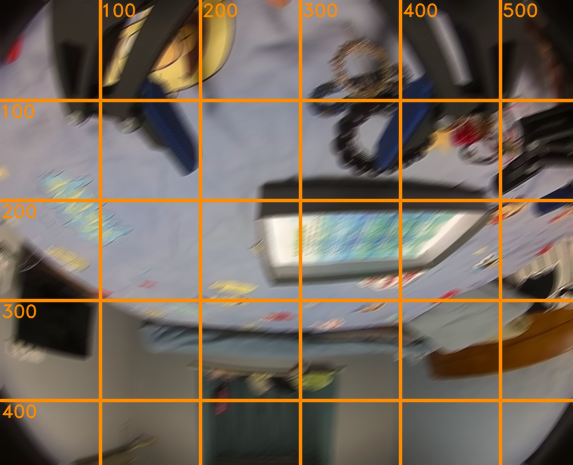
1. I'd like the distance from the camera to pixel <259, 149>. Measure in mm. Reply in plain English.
From the lens, pixel <259, 149> is about 161mm away.
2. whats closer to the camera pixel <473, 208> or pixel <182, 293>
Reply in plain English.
Measured from the camera, the closer of pixel <473, 208> and pixel <182, 293> is pixel <473, 208>.
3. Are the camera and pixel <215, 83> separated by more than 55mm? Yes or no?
yes
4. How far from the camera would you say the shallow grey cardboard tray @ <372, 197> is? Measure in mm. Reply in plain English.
The z-distance from the camera to the shallow grey cardboard tray @ <372, 197> is 191mm.
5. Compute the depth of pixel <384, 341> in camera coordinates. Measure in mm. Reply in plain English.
From where the picture was taken, pixel <384, 341> is about 1108mm away.
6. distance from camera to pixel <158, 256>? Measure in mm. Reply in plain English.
Pixel <158, 256> sits 323mm from the camera.
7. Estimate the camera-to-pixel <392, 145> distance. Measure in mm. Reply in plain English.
Pixel <392, 145> is at a depth of 86mm.
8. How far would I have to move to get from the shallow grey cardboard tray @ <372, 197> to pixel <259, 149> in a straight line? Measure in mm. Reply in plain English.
Taking depth into account, the shallow grey cardboard tray @ <372, 197> and pixel <259, 149> are 108mm apart.
